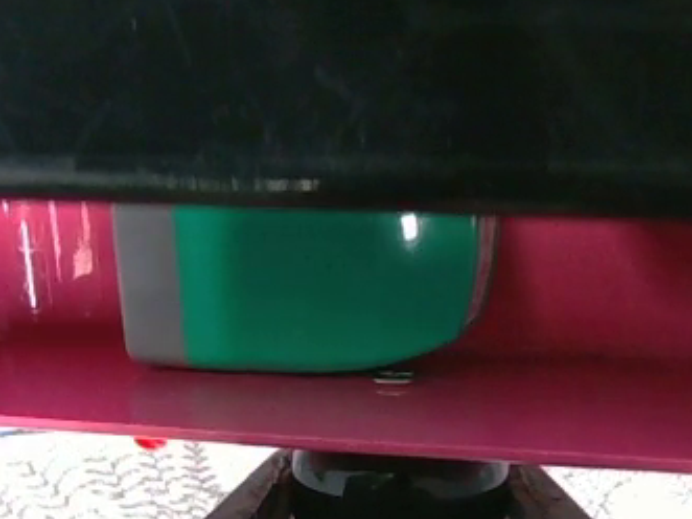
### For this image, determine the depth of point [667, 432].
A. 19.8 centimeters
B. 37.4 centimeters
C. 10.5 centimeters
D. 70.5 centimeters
C. 10.5 centimeters

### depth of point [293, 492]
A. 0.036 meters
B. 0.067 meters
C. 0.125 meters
C. 0.125 meters

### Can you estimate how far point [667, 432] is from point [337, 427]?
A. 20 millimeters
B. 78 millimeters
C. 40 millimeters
C. 40 millimeters

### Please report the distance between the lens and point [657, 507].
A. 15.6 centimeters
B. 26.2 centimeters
B. 26.2 centimeters

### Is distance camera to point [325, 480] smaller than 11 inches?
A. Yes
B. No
A. Yes

